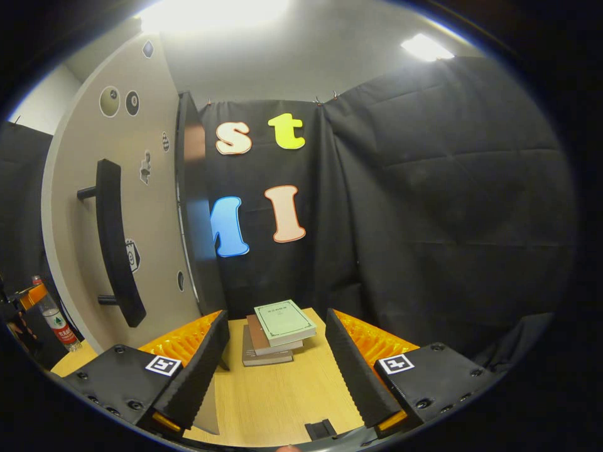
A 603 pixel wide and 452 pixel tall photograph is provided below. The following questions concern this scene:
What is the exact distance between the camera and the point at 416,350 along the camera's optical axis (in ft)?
0.230

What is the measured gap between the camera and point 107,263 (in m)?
0.082

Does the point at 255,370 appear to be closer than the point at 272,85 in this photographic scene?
Yes

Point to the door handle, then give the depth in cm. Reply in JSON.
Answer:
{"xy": [114, 245], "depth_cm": 9.2}

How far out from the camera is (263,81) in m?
0.875

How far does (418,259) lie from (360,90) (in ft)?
2.907

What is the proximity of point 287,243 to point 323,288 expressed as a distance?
305 millimetres

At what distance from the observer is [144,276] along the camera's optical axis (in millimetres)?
168

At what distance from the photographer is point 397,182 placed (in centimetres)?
69.8

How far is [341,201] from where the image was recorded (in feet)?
2.931

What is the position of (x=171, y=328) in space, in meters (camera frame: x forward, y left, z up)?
(0.194, 0.171, -0.159)

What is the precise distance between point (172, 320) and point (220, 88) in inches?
47.95

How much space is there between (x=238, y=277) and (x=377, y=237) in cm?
60.9

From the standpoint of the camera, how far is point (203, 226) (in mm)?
476

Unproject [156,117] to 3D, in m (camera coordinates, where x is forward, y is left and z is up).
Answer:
(0.207, 0.218, 0.198)

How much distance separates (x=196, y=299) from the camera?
0.353 m

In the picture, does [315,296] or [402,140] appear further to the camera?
[315,296]

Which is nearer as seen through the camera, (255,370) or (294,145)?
(255,370)
